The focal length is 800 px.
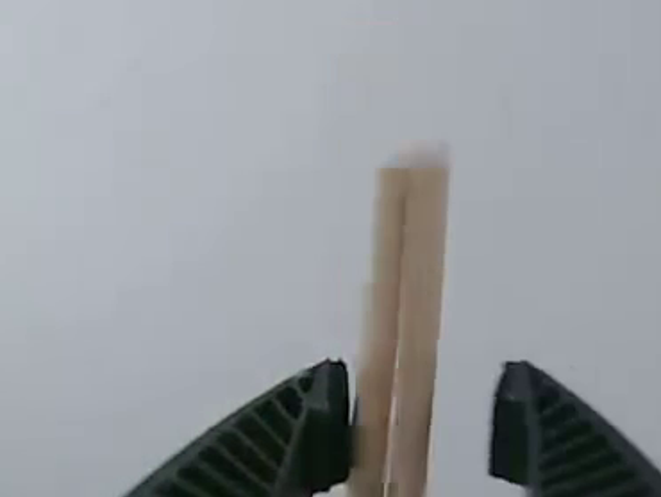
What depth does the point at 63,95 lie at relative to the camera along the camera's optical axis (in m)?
0.407

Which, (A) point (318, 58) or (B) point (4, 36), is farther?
(B) point (4, 36)

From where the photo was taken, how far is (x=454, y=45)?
0.341m

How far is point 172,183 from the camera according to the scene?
1.267 ft

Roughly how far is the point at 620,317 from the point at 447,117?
4.35 inches

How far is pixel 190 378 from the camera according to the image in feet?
1.254

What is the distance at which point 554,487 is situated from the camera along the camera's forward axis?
94 millimetres

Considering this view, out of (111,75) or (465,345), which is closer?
(465,345)

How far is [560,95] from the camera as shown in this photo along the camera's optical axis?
0.325 metres

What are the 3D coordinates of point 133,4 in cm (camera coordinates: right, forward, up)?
(-9.4, 39.5, 11.7)

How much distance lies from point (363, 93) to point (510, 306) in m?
0.113

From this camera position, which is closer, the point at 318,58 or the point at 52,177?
the point at 318,58

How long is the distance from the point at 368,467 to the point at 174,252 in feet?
0.889

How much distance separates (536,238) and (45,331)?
24.0 cm

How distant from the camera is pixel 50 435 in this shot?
0.407 meters

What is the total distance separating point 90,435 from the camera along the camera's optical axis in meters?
0.400

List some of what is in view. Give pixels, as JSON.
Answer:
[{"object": "stick", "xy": [408, 333]}]

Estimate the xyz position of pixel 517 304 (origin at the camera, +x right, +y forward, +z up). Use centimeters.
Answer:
(7.8, 33.0, -2.4)
